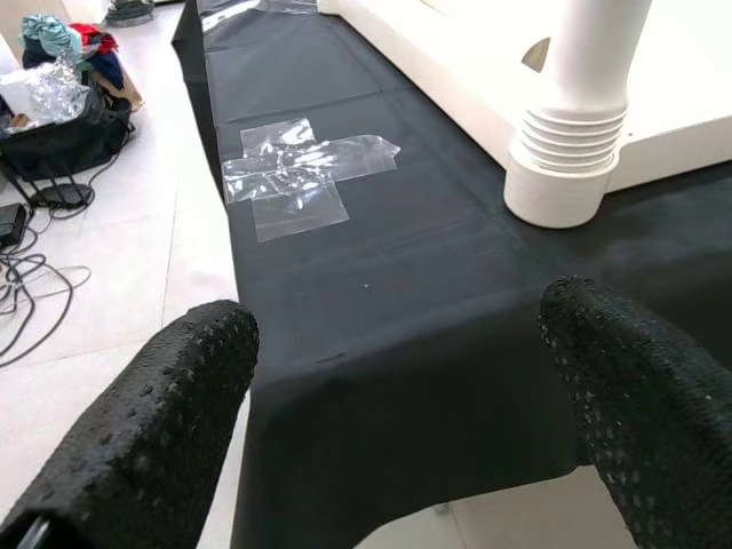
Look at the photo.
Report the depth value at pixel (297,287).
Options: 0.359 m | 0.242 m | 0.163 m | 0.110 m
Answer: 0.242 m
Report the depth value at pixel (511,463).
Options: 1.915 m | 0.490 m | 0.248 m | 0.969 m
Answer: 0.248 m
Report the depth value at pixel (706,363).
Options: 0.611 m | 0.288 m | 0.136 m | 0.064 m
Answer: 0.064 m
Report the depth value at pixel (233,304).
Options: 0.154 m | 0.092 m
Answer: 0.092 m
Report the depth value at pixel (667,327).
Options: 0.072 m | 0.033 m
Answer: 0.072 m
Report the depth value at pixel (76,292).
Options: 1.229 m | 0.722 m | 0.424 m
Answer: 1.229 m
